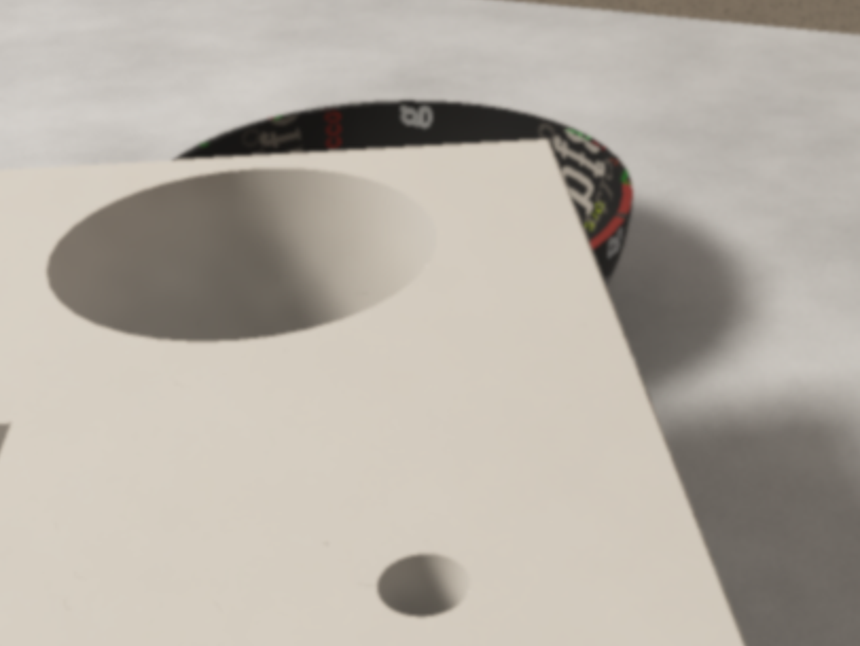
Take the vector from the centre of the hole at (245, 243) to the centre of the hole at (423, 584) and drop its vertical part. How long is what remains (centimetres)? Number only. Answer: 8
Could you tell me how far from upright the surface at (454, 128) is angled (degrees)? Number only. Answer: 8
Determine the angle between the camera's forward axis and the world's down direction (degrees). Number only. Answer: 60
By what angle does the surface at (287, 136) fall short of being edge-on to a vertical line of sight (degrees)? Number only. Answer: 7
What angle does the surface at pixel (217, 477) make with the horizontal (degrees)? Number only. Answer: 0
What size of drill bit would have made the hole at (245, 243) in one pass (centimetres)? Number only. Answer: 5
